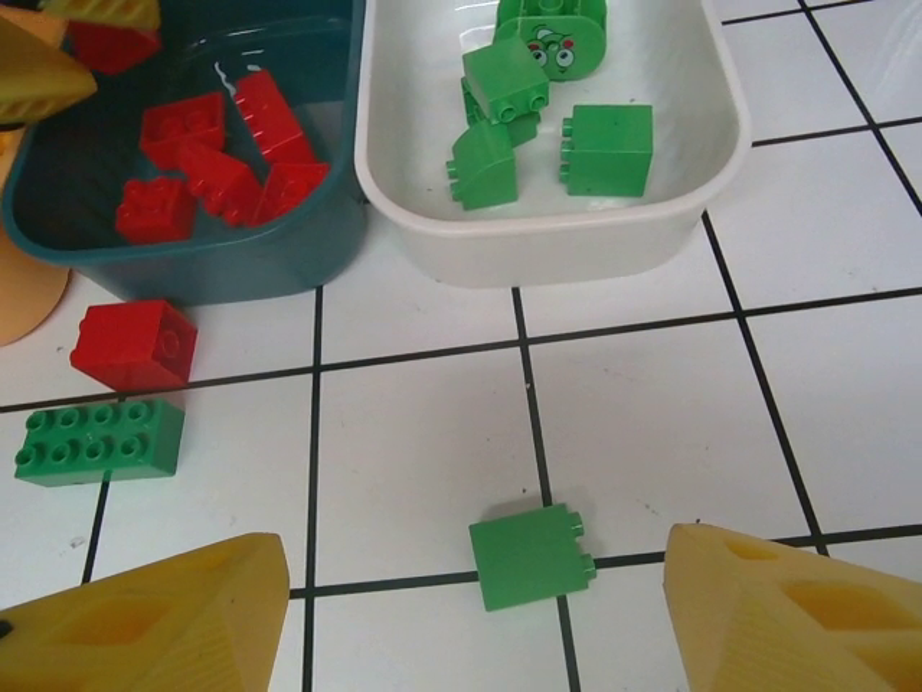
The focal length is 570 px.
For someone standing across from the camera and looking straight back at it, is the small green brick near column 529, row 554 to the right or left of the flat green brick near column 98, row 440?
Left.
After mirroring the image top-to-bottom, which would appear higher, the flat green brick near column 98, row 440 or the small green brick near column 529, row 554?
The small green brick.
Would you need to add to the red brick near column 134, row 343's x-coordinate to reach the centre's x?
Yes.
